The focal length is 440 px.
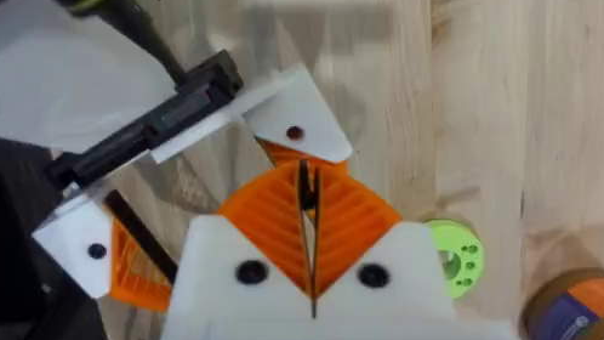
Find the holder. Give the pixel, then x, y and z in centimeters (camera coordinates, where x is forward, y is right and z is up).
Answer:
[459,276], at (45.6, 16.0, -10.8)

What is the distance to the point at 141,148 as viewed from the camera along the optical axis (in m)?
0.224

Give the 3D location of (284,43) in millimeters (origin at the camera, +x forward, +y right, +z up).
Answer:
(391, -16, 113)

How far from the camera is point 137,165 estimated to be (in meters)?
0.417

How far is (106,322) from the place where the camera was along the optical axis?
1.525 ft

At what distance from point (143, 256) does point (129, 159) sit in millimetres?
70

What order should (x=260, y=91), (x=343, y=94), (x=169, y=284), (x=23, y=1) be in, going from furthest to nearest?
(x=343, y=94) > (x=169, y=284) > (x=260, y=91) > (x=23, y=1)

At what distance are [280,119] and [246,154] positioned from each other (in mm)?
199

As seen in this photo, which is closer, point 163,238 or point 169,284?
point 169,284

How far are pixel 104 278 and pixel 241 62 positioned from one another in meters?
0.219

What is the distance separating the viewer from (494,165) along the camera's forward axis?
444 mm

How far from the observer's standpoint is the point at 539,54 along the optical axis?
413mm

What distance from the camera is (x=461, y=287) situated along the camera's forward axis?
461 mm

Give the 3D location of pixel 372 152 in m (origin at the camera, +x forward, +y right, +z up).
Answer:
(0.430, 0.069, 0.017)

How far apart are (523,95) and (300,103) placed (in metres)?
0.295

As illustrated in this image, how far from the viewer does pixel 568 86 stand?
0.425 meters

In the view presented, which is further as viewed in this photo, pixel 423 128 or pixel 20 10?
pixel 423 128

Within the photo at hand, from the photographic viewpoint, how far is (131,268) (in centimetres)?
26.3
